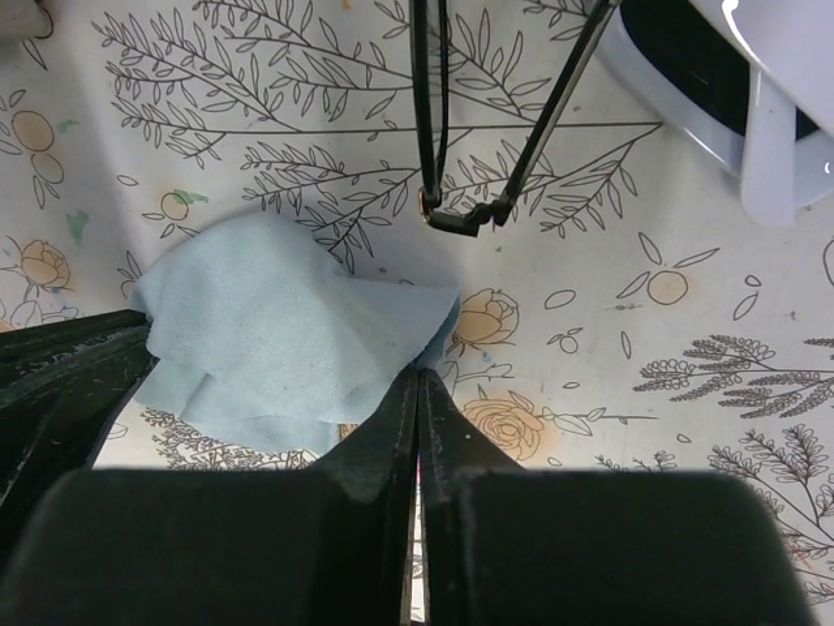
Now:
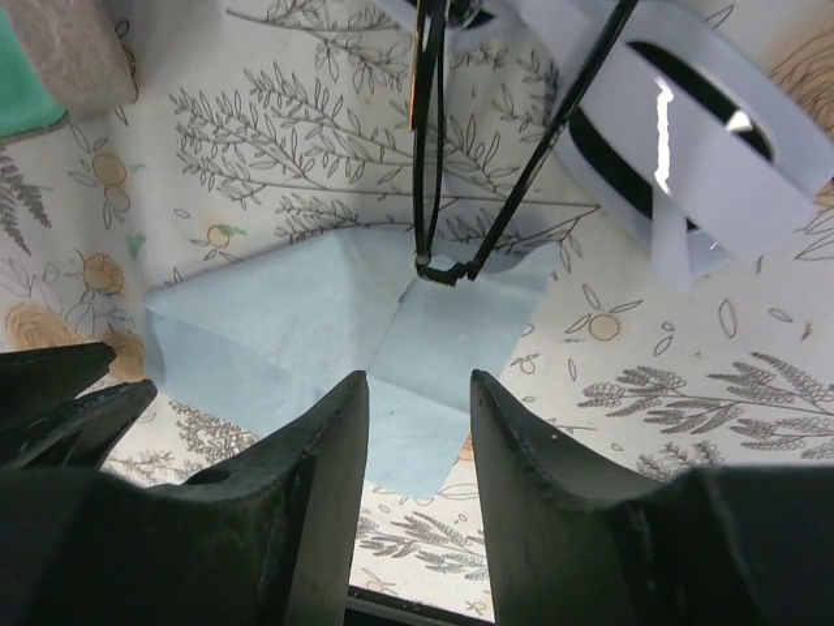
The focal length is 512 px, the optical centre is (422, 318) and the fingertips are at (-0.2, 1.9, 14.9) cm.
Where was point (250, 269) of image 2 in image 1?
[211, 247]
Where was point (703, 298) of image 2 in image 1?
[801, 239]
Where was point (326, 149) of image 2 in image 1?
[296, 77]
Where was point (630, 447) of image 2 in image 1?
[700, 438]
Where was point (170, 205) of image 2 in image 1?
[111, 170]
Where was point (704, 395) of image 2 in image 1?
[799, 367]
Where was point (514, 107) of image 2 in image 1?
out of view
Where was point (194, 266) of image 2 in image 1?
[150, 247]
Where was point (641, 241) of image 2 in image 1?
[722, 167]
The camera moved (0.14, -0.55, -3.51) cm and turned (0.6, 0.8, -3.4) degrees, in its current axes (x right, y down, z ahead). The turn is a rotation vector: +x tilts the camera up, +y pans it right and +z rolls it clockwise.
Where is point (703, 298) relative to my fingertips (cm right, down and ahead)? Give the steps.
Match in image 1: (801, 239)
Lens distortion: small
Without the rotation = (801, 239) rotated by (-0.6, -0.8, 3.4) degrees = (793, 267)
Shift in x = 793 − 703 = 90 px
Pixels from centre = 793 − 422 = 371 px
Depth = (focal length × move right − pixels from centre × move ahead) / shift = (512 × 0.14 − 371 × (-3.51)) / 90 = (71.68 − (-1302.21)) / 90 = 1373.89 / 90 = 15.3 cm
Right of the camera = (x − centre x) × depth / focal length = (703 − 422) × 15.3 / 512 = 8.4 cm
Down from the camera = (y − centre y) × depth / focal length = (298 − 318) × 15.3 / 512 = -0.6 cm
From the fingertips = (right, down, depth) − fingertips = (8.4, -0.6, 15.3) − (-0.2, 1.9, 14.9) = (8.6, -2.5, 0.4) cm
Would closing now pinch that exact spot? no
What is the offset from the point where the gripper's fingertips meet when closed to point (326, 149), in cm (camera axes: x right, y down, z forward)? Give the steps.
Match in image 1: (296, 77)
Lens distortion: small
Without the rotation = (296, 77) rotated by (-0.6, -0.8, 3.4) degrees = (303, 75)
Shift in y = 75 − 149 = -74 px
Pixels from centre = 75 − 318 = -243 px
Depth = (focal length × move down − pixels from centre × move ahead) / shift = (512 × (-0.55) − (-243) × (-3.51)) / (-74) = (-281.6 − 852.93) / (-74) = -1134.53 / (-74) = 15.3 cm
Right of the camera = (x − centre x) × depth / focal length = (326 − 422) × 15.3 / 512 = -2.9 cm
Down from the camera = (y − centre y) × depth / focal length = (149 − 318) × 15.3 / 512 = -5.1 cm
From the fingertips = (right, down, depth) − fingertips = (-2.9, -5.1, 15.3) − (-0.2, 1.9, 14.9) = (-2.7, -7.0, 0.4) cm
Would closing now pinch that exact spot? no
